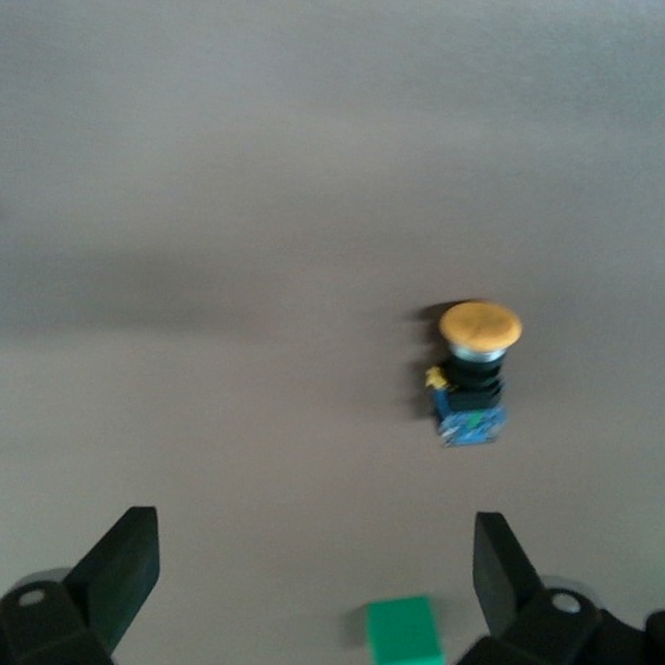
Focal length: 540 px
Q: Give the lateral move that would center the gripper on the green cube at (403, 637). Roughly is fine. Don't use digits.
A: right by five centimetres
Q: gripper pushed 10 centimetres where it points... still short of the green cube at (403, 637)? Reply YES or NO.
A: YES
